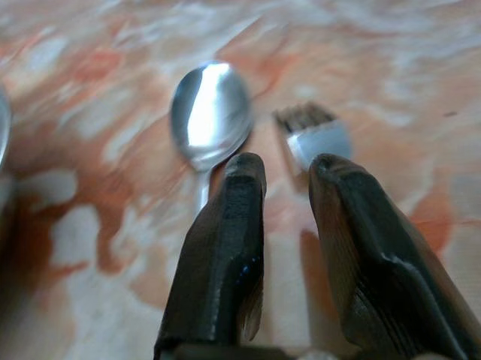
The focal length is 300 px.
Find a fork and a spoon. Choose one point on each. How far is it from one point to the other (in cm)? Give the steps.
Fork: at (315, 136), depth ≈ 13.1 cm
Spoon: at (210, 109), depth ≈ 13.3 cm
Offset across the image ≈ 4.7 cm
Depth offset = 13.3 - 13.1 = 0.2 cm
Distance = sqrt(offset across the image^2 + depth offset^2) = sqrt(4.7^2 + 0.2^2) = 4.7 cm
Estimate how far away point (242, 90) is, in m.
0.142
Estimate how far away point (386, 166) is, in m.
0.128
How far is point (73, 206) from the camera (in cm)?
13.7
